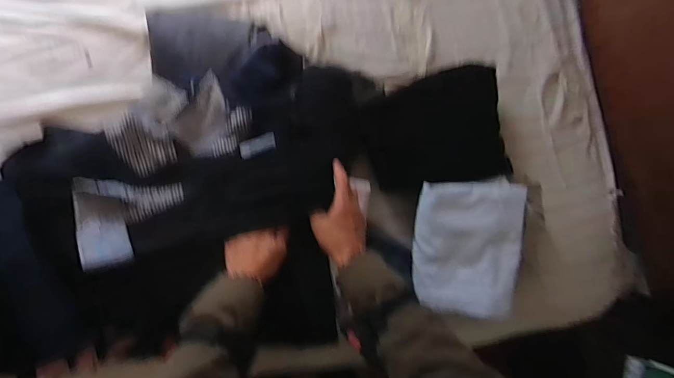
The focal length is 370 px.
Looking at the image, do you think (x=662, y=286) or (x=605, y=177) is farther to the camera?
(x=662, y=286)

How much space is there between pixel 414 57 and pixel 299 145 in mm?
426

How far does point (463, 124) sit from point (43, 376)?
97.6 centimetres

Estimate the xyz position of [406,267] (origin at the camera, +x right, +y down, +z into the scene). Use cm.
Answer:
(15.3, 17.2, 81.9)

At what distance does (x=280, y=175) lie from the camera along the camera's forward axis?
668mm

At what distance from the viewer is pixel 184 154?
2.184 feet

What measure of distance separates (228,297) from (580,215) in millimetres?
874

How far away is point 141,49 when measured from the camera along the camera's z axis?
0.87m

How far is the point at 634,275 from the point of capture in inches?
38.27

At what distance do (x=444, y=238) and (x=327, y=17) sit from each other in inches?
23.05

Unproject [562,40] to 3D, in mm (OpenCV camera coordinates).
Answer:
(569, -375, 946)

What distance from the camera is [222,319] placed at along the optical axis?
449 millimetres

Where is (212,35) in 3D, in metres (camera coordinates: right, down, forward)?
(-0.246, -0.306, 0.743)

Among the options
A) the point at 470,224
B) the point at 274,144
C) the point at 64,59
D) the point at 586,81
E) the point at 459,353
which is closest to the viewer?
the point at 459,353

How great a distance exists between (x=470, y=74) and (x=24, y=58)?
0.99 meters

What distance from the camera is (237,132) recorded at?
0.68 metres

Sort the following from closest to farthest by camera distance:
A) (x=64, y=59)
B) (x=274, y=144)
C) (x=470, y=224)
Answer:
1. (x=274, y=144)
2. (x=470, y=224)
3. (x=64, y=59)

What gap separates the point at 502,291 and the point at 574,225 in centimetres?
32.9

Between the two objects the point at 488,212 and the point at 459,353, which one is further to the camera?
the point at 488,212

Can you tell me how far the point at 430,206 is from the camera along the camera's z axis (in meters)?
0.78

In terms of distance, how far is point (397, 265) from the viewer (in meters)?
0.83

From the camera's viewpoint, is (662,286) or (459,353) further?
(662,286)

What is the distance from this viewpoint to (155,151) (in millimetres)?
649
